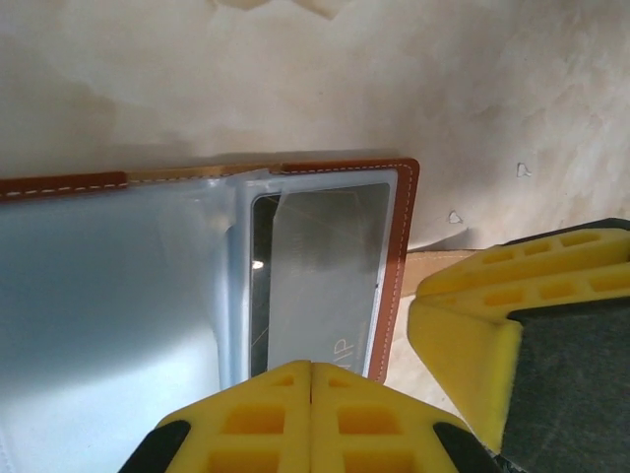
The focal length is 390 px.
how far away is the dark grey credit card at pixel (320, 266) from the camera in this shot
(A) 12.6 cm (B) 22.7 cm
(A)
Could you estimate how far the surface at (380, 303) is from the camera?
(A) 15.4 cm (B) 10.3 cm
(A)
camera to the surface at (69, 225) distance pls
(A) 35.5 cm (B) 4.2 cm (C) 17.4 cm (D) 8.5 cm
(D)
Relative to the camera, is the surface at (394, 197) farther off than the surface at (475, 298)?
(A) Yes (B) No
(A)
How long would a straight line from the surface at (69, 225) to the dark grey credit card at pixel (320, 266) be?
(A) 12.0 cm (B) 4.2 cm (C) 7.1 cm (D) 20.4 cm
(C)
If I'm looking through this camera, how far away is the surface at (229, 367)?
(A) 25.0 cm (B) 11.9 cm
(B)
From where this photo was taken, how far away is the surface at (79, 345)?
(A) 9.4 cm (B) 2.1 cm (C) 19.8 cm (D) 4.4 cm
(A)
